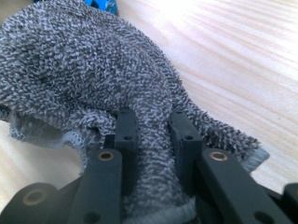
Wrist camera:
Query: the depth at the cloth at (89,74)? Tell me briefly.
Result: Roughly 8.9 cm.
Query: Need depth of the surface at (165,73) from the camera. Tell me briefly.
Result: It's roughly 11.4 cm from the lens.
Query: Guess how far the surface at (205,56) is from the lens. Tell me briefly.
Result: 14.9 cm.
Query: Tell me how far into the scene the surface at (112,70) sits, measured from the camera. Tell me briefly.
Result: The camera is 9.3 cm from the surface at (112,70).
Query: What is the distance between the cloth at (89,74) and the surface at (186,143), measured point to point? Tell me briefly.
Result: Around 5.2 cm, point to point.
